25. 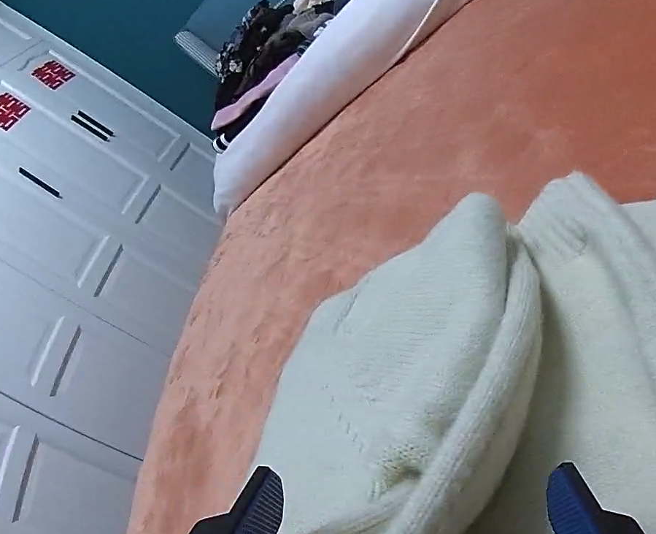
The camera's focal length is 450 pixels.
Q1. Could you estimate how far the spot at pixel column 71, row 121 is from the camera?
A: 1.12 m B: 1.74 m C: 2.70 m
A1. B: 1.74 m

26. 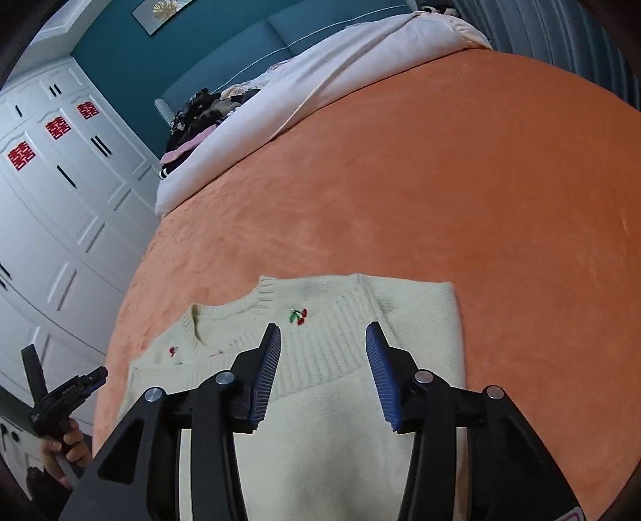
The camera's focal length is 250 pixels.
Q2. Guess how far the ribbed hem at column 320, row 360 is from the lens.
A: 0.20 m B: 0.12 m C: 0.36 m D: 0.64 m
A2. A: 0.20 m

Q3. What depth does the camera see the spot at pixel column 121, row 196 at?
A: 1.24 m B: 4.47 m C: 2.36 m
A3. A: 1.24 m

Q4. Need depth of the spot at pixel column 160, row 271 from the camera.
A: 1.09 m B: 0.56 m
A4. B: 0.56 m

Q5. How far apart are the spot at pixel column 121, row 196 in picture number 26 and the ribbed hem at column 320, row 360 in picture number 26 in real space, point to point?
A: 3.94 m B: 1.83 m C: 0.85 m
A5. B: 1.83 m

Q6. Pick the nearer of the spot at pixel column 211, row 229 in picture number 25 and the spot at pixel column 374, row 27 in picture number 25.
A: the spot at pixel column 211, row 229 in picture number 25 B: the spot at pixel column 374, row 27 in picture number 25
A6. B: the spot at pixel column 374, row 27 in picture number 25

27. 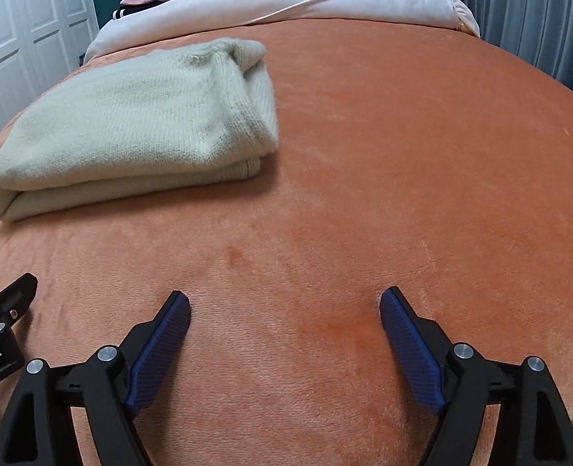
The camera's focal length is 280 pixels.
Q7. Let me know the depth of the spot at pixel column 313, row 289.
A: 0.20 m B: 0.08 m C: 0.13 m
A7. C: 0.13 m

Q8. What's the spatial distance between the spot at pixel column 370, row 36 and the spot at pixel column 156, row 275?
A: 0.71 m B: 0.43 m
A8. A: 0.71 m

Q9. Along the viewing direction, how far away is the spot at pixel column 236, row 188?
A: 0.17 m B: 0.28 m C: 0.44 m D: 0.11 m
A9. A: 0.17 m

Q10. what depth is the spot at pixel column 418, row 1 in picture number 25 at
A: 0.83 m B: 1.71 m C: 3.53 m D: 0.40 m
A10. A: 0.83 m

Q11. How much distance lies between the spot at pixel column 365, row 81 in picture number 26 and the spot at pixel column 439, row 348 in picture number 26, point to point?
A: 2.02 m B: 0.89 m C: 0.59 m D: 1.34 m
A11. B: 0.89 m

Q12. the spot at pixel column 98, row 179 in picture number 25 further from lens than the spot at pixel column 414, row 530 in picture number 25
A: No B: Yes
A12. B: Yes

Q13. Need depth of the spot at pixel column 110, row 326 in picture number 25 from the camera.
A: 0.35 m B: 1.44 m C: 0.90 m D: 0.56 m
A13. B: 1.44 m

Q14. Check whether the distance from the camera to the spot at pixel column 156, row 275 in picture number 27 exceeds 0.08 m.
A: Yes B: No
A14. A: Yes

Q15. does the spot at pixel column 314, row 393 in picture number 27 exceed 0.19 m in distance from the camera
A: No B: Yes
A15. A: No

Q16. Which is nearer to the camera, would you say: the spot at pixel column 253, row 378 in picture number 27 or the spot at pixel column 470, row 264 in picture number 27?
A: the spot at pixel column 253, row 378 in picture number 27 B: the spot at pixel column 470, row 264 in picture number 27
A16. A: the spot at pixel column 253, row 378 in picture number 27

